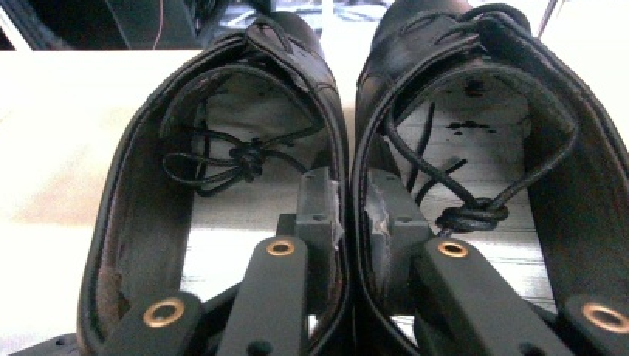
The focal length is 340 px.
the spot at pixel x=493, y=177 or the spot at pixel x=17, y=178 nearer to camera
spot at pixel x=493, y=177
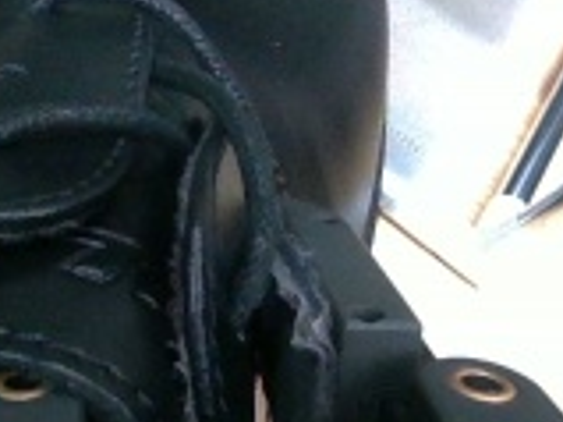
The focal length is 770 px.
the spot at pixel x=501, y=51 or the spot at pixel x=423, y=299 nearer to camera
spot at pixel x=423, y=299
